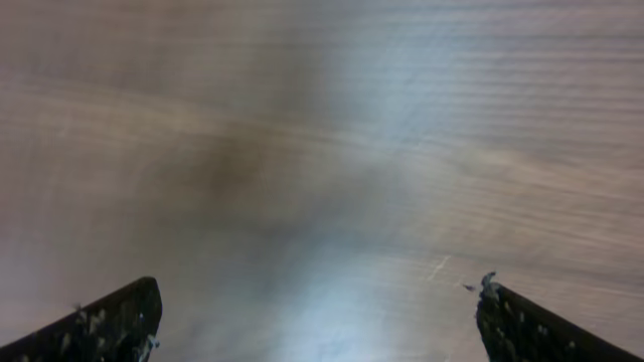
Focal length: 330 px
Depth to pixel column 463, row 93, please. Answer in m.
0.210 m or so.
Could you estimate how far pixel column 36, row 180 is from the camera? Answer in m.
Roughly 0.223 m.
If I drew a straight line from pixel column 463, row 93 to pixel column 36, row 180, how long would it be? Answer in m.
Approximately 0.294 m.
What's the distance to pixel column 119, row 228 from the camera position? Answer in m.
Its depth is about 0.230 m.
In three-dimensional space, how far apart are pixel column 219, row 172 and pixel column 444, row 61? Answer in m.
About 0.163 m.
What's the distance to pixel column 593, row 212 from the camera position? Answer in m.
The depth is 0.227 m.
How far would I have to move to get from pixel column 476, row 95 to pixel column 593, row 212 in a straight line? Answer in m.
~0.120 m
